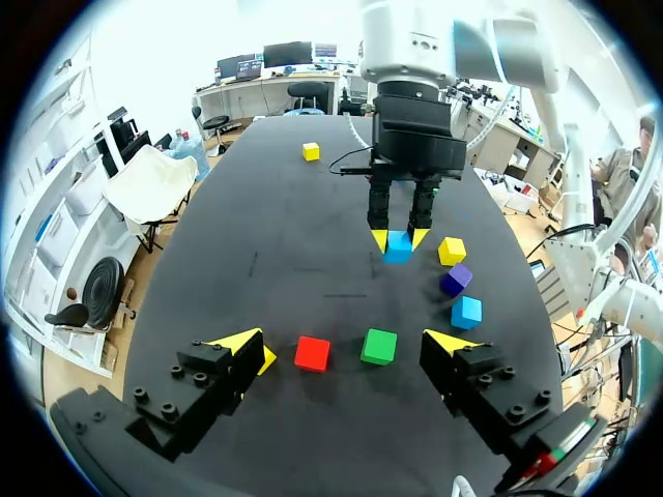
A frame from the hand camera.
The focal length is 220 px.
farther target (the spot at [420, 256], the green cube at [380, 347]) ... spot at [420, 256]
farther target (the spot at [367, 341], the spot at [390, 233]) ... spot at [390, 233]
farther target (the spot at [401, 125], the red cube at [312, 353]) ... red cube at [312, 353]
